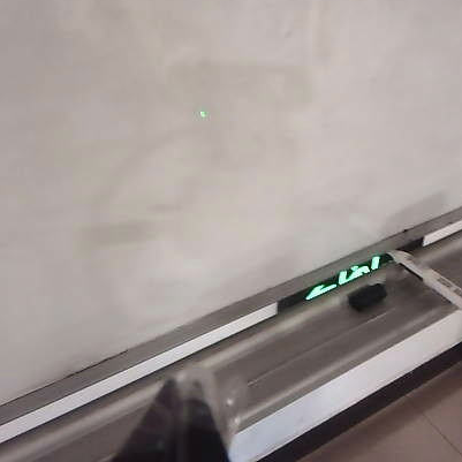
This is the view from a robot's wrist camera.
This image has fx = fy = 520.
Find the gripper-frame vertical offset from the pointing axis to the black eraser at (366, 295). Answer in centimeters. down: 23.6 centimeters
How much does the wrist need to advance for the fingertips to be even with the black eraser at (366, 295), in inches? 11.9 inches
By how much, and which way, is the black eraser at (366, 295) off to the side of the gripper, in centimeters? right: 13.0 centimeters
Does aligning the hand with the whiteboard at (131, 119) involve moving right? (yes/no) no
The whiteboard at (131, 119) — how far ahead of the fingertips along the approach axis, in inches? 8.0 inches
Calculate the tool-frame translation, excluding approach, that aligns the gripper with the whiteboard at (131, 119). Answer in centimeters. left: 4.6 centimeters / down: 2.7 centimeters
